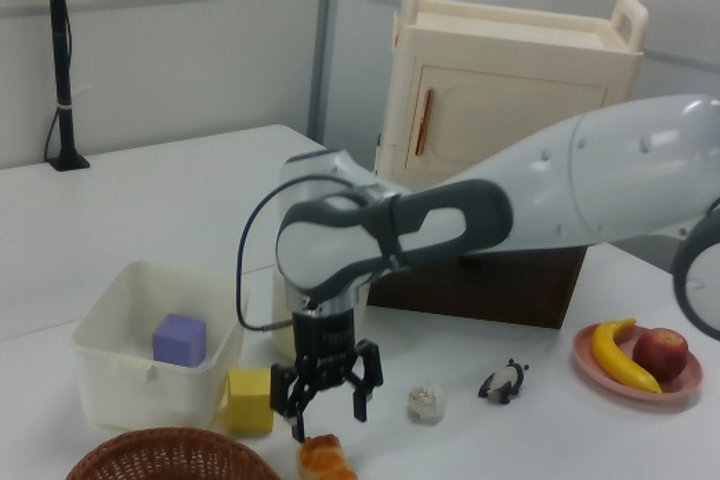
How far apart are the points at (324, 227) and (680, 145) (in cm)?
31.7
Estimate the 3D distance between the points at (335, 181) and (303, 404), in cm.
27.5
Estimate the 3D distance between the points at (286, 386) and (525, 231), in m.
0.383
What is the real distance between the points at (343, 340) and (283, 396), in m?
0.097
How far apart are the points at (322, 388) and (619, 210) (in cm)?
45.6
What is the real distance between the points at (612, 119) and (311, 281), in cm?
30.8
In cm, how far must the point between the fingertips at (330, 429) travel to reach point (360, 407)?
4.7
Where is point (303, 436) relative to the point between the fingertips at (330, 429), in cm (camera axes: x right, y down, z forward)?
-3.5, 0.5, -3.2
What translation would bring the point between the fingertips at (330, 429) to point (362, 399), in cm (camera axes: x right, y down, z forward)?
4.0, -3.9, -0.2
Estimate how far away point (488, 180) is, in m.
0.711
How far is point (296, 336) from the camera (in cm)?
100.6
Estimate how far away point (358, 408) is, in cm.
108.1
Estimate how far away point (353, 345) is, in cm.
100.5
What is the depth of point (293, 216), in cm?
82.7
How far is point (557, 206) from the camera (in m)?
0.694
